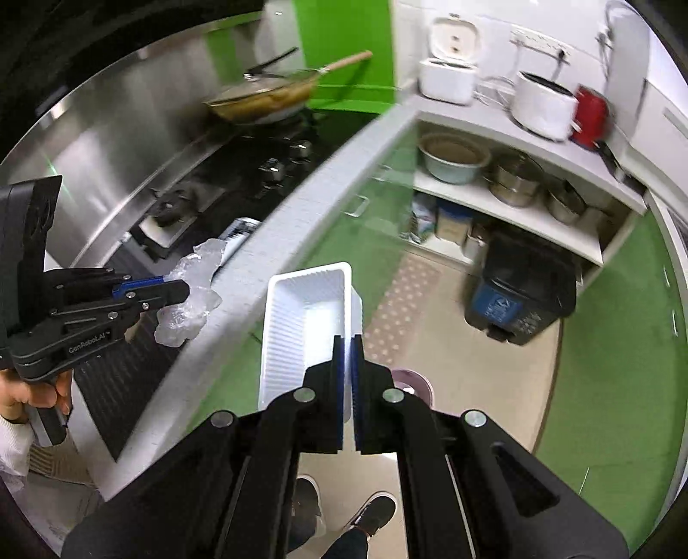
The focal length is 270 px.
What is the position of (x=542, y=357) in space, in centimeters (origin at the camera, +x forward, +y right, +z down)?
(93.7, 92.1, 37.1)

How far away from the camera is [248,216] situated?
18.13 inches

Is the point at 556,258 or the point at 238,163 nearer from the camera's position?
the point at 238,163

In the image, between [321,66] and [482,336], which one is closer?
[321,66]

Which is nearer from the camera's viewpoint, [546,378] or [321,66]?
[321,66]

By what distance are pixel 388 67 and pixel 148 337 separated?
3.148ft

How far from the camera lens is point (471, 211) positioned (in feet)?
3.504

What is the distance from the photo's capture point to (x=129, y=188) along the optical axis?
0.512 meters

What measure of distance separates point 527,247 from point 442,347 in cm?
55.0

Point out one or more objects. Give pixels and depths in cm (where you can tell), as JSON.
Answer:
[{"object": "white ribbed foam tray", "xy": [300, 326], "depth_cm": 15.6}, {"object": "blue label", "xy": [497, 306], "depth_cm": 88.5}, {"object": "frying pan", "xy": [262, 99], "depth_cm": 49.3}, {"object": "bowl", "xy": [455, 158]}]

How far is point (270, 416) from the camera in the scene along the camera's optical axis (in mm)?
69

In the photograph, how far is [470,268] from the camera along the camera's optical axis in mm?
1202

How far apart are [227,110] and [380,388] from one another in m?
0.696

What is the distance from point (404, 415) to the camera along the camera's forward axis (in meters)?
0.070

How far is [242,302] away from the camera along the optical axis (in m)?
0.360

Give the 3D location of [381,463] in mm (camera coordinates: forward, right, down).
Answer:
(815, 137, 702)

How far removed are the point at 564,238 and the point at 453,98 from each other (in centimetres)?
69.9

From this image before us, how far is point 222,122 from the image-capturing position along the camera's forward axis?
687mm
